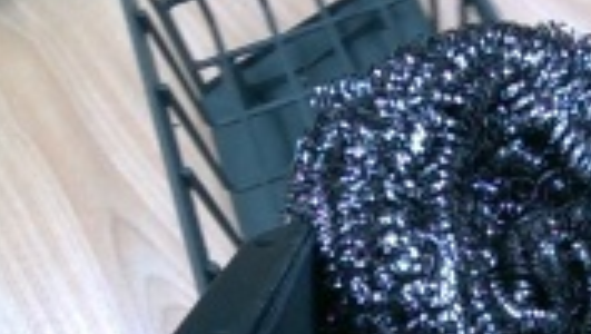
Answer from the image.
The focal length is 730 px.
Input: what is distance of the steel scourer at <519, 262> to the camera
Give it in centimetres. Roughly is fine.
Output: The depth is 9 centimetres.
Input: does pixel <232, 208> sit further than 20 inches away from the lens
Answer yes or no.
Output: No.
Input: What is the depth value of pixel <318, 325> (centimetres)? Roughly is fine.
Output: About 9 centimetres from the camera.
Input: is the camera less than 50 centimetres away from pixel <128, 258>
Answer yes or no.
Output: Yes.
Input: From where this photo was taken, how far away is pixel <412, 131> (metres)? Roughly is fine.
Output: Roughly 0.09 metres.
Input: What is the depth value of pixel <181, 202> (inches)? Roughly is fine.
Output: About 7 inches.
